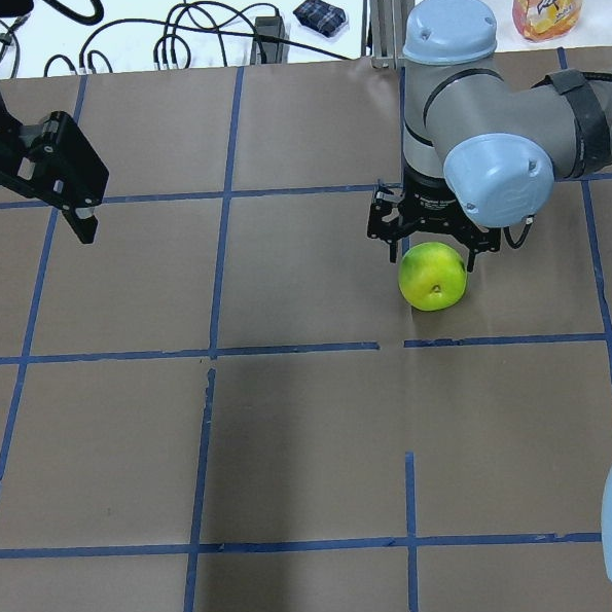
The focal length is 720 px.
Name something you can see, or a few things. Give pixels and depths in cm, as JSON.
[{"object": "dark blue checkered pouch", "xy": [322, 19], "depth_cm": 120.7}, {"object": "orange snack bag", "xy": [540, 12], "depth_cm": 114.7}]
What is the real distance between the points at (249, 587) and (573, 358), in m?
0.46
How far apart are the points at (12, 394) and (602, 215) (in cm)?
78.1
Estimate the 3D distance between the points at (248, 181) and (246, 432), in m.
0.37
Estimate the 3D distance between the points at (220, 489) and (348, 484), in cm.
14.8
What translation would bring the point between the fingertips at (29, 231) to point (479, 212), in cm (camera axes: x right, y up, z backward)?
33.3, 2.2, -3.8
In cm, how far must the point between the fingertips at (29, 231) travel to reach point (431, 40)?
34.1
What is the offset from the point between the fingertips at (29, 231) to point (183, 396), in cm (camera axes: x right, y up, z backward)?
1.2, -14.0, -34.7
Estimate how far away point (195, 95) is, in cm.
107.4
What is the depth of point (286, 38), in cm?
119.7
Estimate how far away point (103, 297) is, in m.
0.94
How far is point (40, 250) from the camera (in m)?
0.98
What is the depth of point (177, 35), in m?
1.18
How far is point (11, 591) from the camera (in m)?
0.79
